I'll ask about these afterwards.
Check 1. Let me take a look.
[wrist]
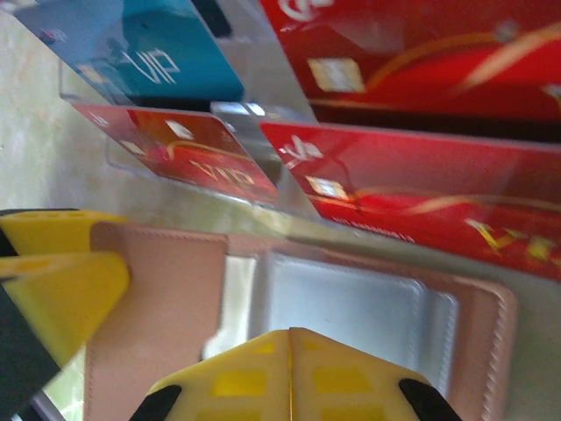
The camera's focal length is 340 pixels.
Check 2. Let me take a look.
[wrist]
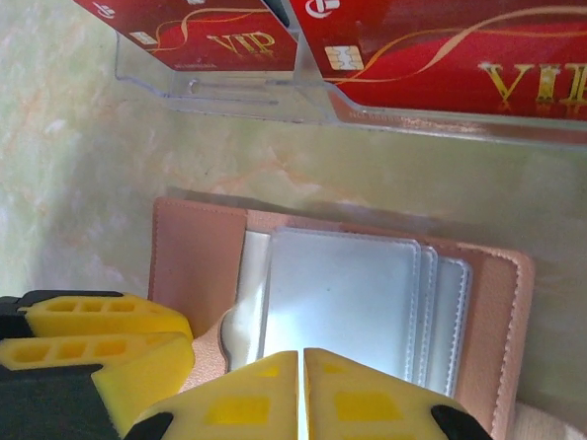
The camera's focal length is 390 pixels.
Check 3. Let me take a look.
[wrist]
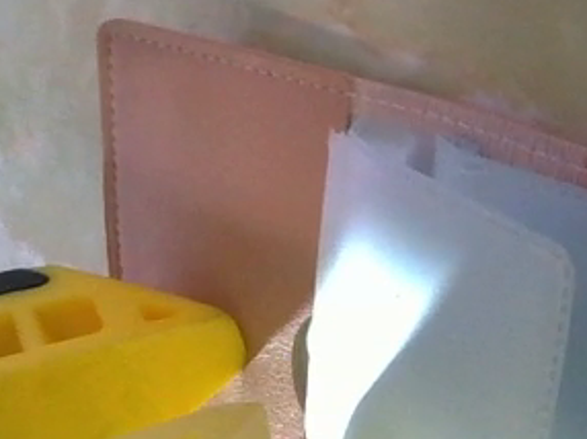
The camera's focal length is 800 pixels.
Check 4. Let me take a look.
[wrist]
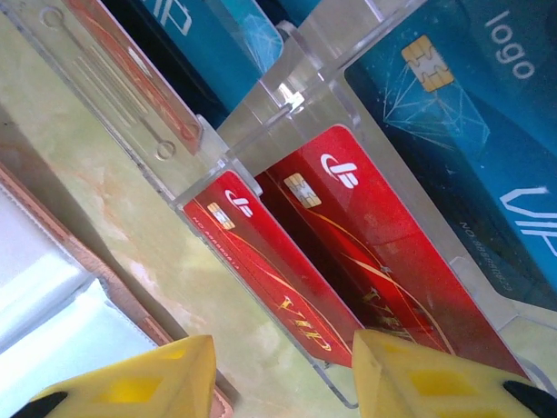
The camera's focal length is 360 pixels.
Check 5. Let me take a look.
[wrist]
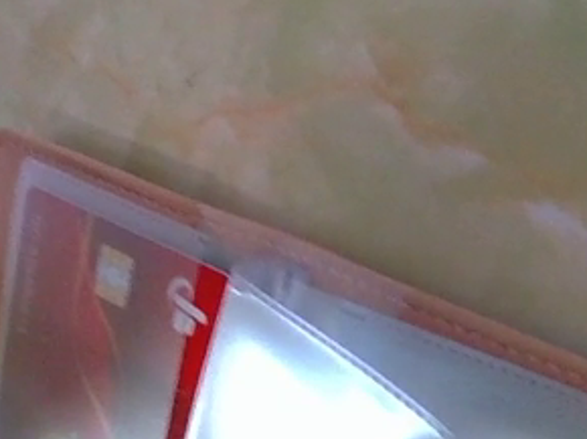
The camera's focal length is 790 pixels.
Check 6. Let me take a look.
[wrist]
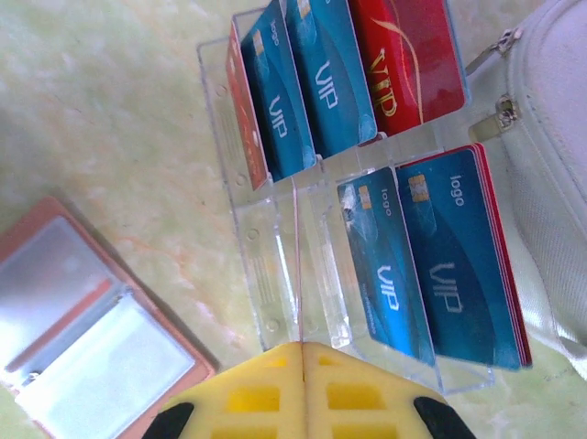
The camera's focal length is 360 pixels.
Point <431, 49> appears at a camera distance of 0.141 metres.
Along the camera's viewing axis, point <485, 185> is 0.132 metres out.
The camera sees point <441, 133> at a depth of 0.242 metres.
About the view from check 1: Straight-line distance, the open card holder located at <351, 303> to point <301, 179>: 0.051 metres.
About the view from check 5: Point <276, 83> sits 0.143 metres from the camera.
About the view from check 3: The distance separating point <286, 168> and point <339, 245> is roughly 0.020 metres.
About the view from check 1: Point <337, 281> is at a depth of 0.125 metres.
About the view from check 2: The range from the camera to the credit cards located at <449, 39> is 0.091 metres.
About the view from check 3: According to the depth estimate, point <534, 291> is 0.105 metres from the camera.
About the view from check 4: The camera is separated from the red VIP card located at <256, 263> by 0.125 metres.
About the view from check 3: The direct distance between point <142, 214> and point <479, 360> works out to 0.088 metres.
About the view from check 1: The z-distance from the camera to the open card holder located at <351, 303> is 0.122 metres.
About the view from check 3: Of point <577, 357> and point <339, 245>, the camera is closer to point <577, 357>.
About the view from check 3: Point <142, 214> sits 0.176 metres from the camera.
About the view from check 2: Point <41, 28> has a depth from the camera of 0.282 metres.
